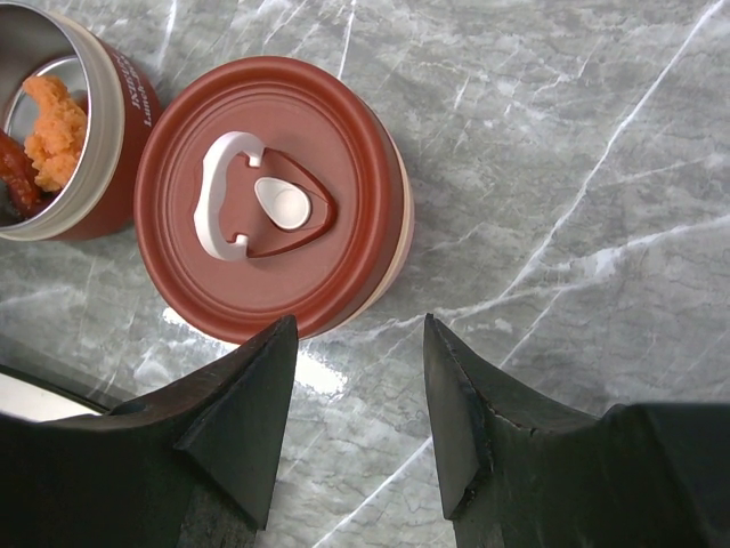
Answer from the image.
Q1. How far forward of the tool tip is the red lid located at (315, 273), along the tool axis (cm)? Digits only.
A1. 2.9

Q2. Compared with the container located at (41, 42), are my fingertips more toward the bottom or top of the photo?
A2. Bottom

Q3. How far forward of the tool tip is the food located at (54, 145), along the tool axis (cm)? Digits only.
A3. 10.7

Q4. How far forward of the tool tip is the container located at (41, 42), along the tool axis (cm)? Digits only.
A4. 16.9

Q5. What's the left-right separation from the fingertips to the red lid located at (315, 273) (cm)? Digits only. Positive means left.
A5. 1.7

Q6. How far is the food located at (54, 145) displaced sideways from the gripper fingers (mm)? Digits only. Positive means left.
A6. 155

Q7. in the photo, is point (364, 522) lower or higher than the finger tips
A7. Lower

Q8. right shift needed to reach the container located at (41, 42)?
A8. No

